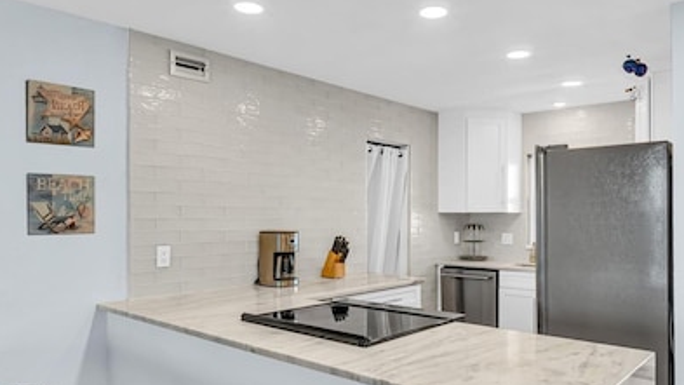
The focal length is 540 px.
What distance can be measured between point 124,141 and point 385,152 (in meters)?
2.26

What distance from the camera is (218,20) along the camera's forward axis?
9.34 feet

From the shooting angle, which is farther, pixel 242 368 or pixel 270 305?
pixel 270 305

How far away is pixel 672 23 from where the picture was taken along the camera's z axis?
2540 millimetres

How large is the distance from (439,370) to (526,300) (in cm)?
319

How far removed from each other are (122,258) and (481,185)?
316 centimetres

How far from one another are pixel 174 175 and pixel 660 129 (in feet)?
9.54

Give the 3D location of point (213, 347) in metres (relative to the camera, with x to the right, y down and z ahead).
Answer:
(-0.52, 0.63, 2.21)

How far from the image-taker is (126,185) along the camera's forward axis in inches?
117

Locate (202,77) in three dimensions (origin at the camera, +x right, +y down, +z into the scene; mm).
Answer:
(-800, -659, 3306)

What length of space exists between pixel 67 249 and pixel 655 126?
3394 millimetres

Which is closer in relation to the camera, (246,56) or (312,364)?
(312,364)

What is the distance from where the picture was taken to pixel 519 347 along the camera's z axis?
180 centimetres

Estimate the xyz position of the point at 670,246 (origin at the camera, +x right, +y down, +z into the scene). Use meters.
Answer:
(1.61, 0.26, 2.53)

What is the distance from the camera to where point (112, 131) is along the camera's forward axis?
2.94 m

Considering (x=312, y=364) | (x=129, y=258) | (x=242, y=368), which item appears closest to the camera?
(x=312, y=364)

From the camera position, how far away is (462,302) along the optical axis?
485 centimetres

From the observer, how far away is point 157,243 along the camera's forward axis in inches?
120

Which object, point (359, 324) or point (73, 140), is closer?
point (359, 324)

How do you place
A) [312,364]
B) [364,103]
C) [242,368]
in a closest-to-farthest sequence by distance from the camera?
[312,364], [242,368], [364,103]

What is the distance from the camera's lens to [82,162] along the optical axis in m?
2.83

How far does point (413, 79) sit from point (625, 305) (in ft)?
6.93

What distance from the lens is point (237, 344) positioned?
1958mm
